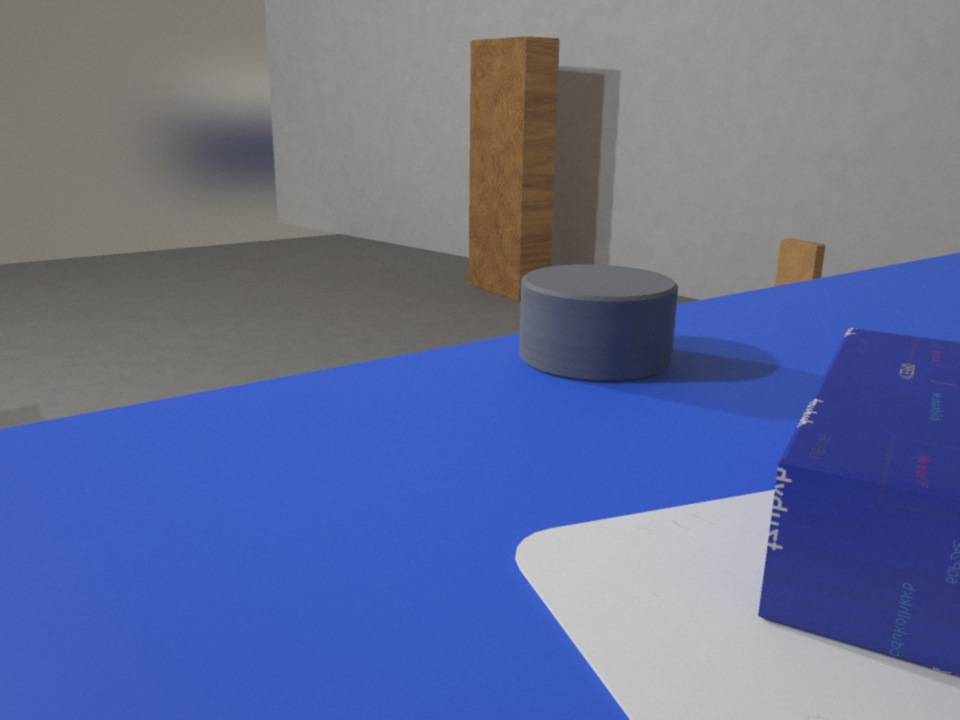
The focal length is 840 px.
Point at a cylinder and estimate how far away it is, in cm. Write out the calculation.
Pixel: (597, 322)
Endpoints: (520, 319), (674, 327)
Apparent size = sqrt((674 - 520)^2 + (327 - 319)^2) = 154 px
True size: about 4.4 cm
Depth = focal length * true size / apparent size = 840 * 4.4 / 154 = 24.0 cm
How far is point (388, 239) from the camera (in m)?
4.58
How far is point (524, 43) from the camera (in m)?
3.04
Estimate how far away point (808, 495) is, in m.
0.12
